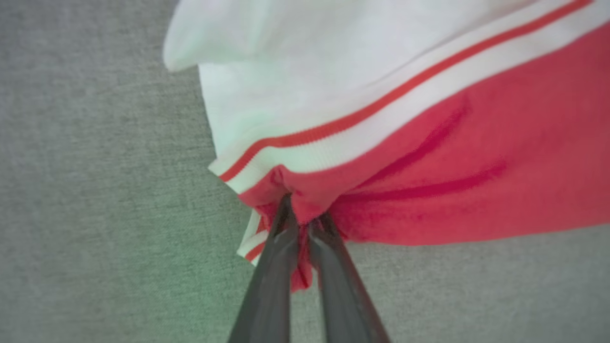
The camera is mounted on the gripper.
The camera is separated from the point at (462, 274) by 12.5cm.
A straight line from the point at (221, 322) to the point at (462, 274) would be 12.9cm long.
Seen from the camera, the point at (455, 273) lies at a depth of 12.4cm.
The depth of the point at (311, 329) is 11.6cm.
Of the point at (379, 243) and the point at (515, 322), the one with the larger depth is the point at (515, 322).
